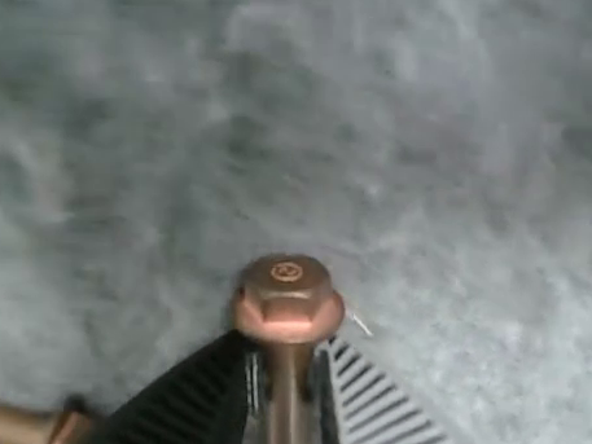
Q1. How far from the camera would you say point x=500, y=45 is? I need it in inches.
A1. 3.6 inches

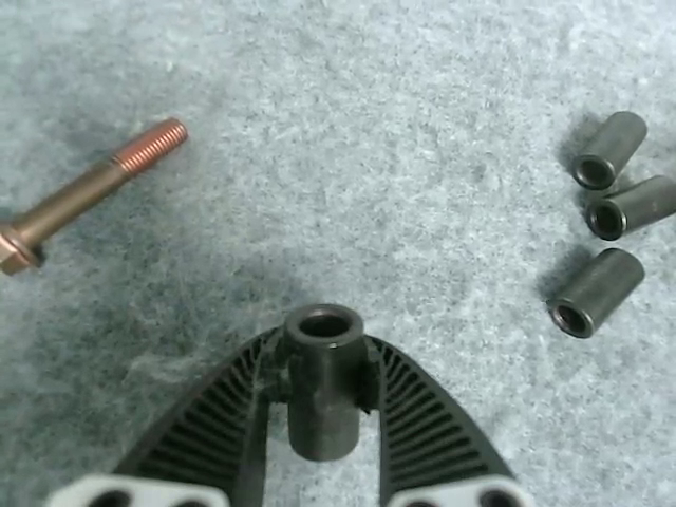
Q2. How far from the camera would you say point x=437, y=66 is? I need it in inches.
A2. 8.5 inches

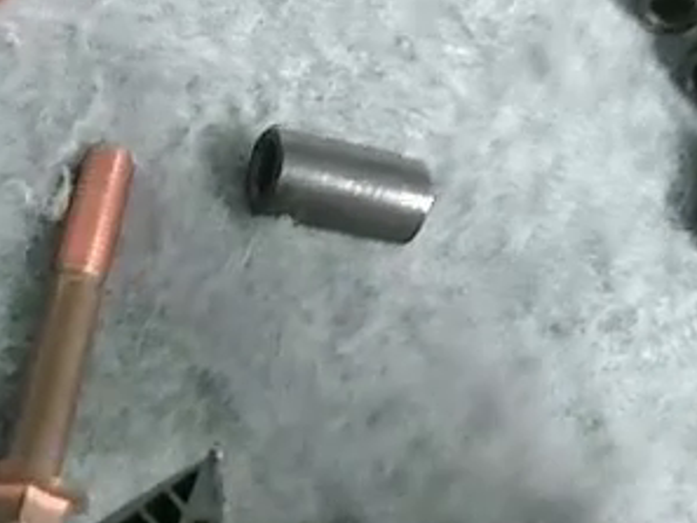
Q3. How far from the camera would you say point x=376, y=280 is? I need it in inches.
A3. 8.6 inches

